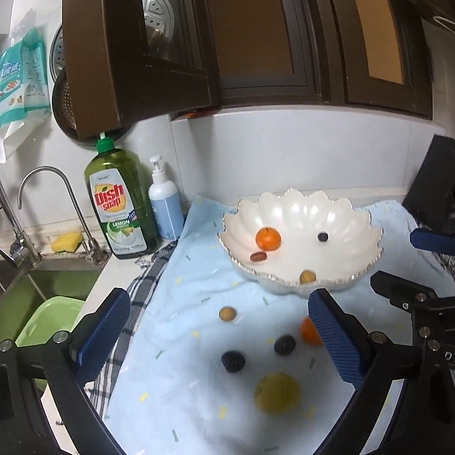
Of the light blue towel and the pump bottle located at column 166, row 201, the more distant from the viewpoint is the pump bottle.
The estimated depth of the yellow fruit from the camera is 0.17 meters.
A gripper closing on the pump bottle located at column 166, row 201 needs an opening of about 0.06 meters.
The depth of the checked cloth is 0.36 meters.
In the comparison between the green basin and the dish soap bottle located at column 122, row 204, the closer to the camera is the dish soap bottle.
